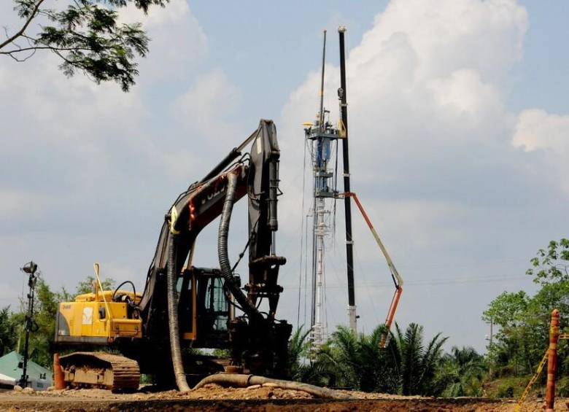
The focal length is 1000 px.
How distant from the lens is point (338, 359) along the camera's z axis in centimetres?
3769

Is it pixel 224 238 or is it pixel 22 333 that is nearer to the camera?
pixel 224 238

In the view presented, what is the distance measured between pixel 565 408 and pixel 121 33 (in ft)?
39.3

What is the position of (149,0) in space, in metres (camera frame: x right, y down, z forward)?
(-2.87, -4.39, 21.23)

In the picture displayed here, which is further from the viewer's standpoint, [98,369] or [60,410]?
[98,369]

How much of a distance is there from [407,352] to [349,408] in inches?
785

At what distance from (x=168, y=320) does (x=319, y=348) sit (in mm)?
21362

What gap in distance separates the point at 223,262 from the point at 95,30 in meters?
5.69

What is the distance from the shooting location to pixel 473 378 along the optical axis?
202 feet

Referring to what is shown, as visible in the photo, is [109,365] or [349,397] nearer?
[349,397]

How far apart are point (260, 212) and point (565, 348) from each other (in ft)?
85.3

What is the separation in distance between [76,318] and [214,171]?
19.5 ft

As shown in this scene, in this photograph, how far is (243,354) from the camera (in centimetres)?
2208

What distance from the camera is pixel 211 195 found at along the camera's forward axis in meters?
24.4

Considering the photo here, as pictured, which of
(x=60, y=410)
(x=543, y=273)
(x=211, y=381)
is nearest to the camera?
(x=60, y=410)

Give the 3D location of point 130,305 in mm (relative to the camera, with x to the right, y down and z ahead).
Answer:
(-4103, 2638, 26469)

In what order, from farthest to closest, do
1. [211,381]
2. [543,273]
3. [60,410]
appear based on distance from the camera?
1. [543,273]
2. [211,381]
3. [60,410]

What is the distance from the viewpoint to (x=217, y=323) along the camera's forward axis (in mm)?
25406

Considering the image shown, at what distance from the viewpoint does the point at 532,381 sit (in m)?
14.5

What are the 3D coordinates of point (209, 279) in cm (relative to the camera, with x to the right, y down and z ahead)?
(-191, 188, 2544)

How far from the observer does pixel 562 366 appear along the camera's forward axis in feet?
145

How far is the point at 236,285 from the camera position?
71.6 ft

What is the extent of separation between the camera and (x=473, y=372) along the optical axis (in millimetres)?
64500
